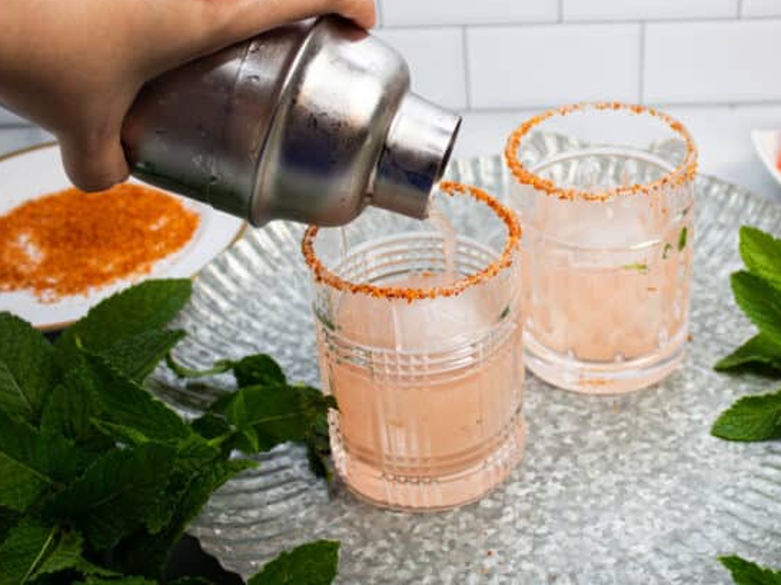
> Can you estimate how far the stainless steel shaker near (293, 129) is from the rocks glass near (422, 351)?
Options: 0.142 meters | 0.265 meters
0.142 meters
> please estimate depth for the stainless steel shaker near (293, 129)
Options: 0.598 meters | 0.355 meters
0.598 meters
> Please give distance of the second cocktail glass near (604, 243) from point (572, 27).
Options: 0.161 meters | 0.294 meters
0.294 meters
> Let me know the depth of point (737, 428).
Options: 0.481 meters | 1.162 meters | 0.748 meters
0.748 meters
> Report the depth value at the second cocktail glass near (604, 243).
Options: 0.459 meters | 0.784 meters | 1.338 meters | 2.284 meters
0.784 meters
> Looking at this photo, is point (572, 27) or point (232, 432) farther from where the picture was taken?
Options: point (232, 432) | point (572, 27)
point (572, 27)
